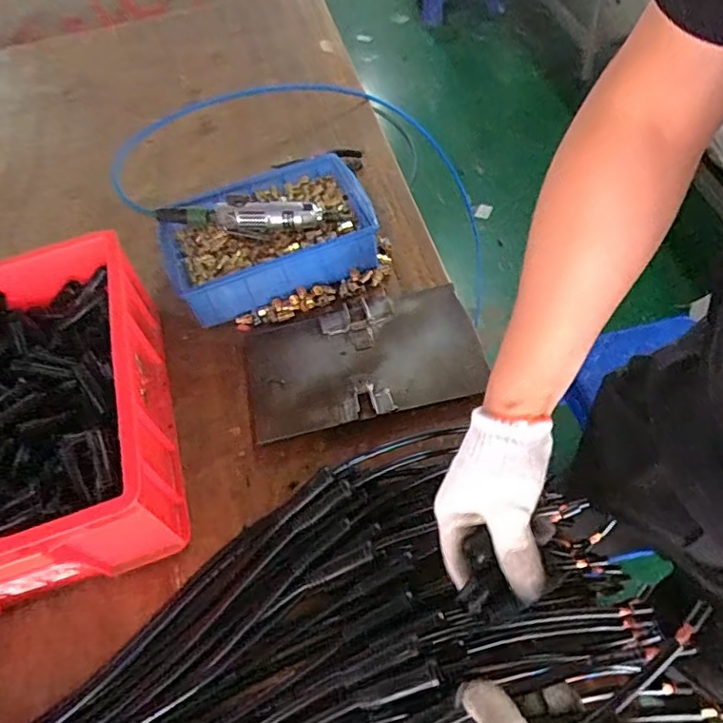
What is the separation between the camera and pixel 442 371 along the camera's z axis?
683 millimetres

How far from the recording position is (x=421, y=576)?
1.697 feet

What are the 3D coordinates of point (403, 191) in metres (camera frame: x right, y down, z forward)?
(0.071, -0.284, 0.920)

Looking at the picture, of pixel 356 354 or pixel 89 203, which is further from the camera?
pixel 89 203

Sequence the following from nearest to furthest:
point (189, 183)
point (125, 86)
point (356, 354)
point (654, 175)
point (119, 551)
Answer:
point (654, 175) → point (119, 551) → point (356, 354) → point (189, 183) → point (125, 86)

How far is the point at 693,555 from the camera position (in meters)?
0.526

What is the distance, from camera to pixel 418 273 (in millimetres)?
798

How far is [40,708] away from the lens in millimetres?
503

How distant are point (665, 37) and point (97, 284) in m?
0.662

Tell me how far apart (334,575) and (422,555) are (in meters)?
0.087

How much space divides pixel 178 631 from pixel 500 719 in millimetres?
328

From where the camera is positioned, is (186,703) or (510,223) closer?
(186,703)

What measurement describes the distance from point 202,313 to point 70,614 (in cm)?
39.3

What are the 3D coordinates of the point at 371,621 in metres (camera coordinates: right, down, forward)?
(0.009, 0.237, 0.501)

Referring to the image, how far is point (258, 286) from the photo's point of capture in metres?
0.755

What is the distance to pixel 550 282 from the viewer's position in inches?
15.97

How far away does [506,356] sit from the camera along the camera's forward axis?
423 mm

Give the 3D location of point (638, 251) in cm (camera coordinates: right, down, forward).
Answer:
(20.3, -8.1, 40.4)

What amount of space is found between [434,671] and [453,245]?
1558 millimetres

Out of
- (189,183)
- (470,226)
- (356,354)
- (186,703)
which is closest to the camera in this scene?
(186,703)

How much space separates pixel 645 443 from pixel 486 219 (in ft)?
4.859

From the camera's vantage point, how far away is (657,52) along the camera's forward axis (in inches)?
13.22
